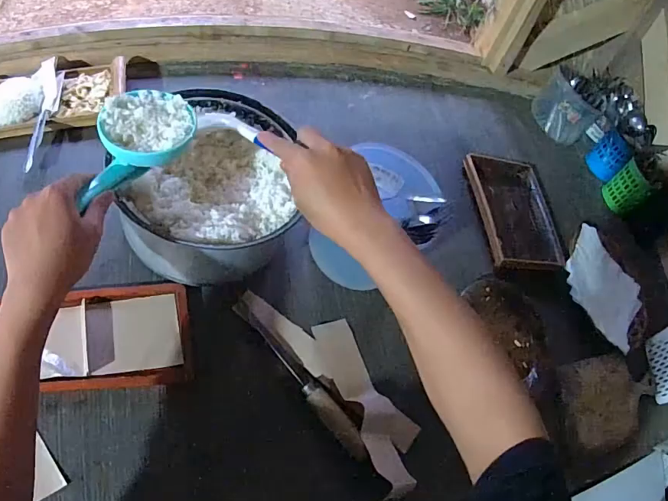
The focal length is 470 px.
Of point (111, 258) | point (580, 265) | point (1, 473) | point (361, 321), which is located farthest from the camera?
point (580, 265)

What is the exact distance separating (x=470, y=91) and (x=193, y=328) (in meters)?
0.764

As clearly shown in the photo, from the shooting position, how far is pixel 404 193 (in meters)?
0.630

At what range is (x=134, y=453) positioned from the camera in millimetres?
446

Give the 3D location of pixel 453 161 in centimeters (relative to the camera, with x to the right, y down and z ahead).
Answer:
(22.4, -16.2, 83.5)

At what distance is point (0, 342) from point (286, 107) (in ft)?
1.935

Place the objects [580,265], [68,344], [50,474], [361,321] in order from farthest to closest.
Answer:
1. [580,265]
2. [361,321]
3. [68,344]
4. [50,474]

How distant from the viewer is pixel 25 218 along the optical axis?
32.7 centimetres

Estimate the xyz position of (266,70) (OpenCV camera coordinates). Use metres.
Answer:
(-0.104, -0.327, 0.806)

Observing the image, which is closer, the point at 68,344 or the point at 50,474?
the point at 50,474

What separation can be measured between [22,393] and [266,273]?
0.362 m

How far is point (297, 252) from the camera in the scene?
0.631 m

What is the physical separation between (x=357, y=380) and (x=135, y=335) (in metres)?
0.275

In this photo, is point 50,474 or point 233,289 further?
point 233,289

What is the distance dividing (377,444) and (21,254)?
431 mm

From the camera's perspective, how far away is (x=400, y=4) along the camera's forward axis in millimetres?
3041

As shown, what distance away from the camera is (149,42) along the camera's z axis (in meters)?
0.706

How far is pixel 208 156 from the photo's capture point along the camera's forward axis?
567mm

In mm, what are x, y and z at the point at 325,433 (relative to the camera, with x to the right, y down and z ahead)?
(-2, 205, 509)

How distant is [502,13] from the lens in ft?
2.807

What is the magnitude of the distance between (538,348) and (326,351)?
0.365m

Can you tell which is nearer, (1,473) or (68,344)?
(1,473)

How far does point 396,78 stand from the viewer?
0.883 m
